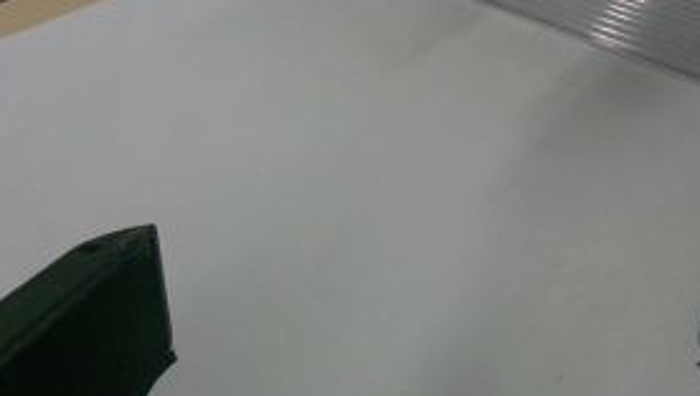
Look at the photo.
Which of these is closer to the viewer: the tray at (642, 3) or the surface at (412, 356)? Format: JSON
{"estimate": "surface at (412, 356)"}
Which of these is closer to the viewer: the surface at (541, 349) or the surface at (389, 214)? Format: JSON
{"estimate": "surface at (541, 349)"}
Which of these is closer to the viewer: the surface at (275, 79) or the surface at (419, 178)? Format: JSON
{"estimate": "surface at (419, 178)"}
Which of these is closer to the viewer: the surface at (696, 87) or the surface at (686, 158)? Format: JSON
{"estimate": "surface at (686, 158)"}
